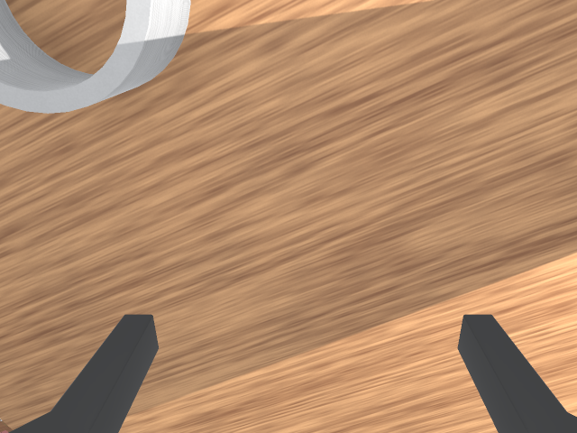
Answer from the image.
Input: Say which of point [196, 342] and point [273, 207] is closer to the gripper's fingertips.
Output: Point [273, 207].
